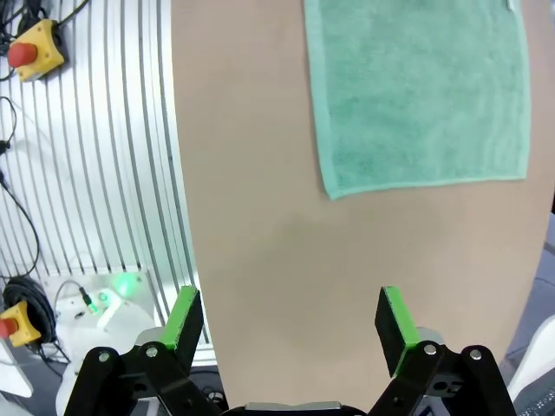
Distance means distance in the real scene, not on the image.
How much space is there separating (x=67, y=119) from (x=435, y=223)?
57.9cm

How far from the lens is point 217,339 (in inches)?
15.88

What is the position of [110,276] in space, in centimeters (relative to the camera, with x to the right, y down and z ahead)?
(-29.8, 10.8, 49.4)

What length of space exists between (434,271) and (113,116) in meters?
0.536

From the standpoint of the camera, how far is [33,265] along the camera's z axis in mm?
474

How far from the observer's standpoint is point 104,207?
1.529ft

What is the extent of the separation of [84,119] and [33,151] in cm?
12.3

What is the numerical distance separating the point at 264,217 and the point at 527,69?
1.480ft

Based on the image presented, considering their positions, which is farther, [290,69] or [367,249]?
[367,249]

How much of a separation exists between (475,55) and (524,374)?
2.760ft

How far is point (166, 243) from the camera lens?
498 millimetres

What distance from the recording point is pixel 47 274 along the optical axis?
0.489m

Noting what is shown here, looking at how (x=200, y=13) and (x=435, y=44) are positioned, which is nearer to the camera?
(x=200, y=13)

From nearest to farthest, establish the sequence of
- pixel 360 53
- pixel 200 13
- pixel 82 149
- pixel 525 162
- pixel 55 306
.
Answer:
1. pixel 200 13
2. pixel 360 53
3. pixel 525 162
4. pixel 82 149
5. pixel 55 306

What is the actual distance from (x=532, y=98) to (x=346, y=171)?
339 mm

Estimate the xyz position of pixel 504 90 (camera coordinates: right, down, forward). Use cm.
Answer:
(31.6, -17.6, 33.4)

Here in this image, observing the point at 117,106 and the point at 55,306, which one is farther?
the point at 55,306

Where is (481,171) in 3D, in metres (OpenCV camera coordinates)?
(0.281, -0.062, 0.369)

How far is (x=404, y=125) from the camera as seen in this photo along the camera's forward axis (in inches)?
13.29

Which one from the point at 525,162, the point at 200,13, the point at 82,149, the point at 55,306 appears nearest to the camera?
the point at 200,13

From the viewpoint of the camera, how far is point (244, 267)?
0.372 m

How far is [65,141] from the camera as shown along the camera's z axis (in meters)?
0.423

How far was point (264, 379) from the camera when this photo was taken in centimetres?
43.8
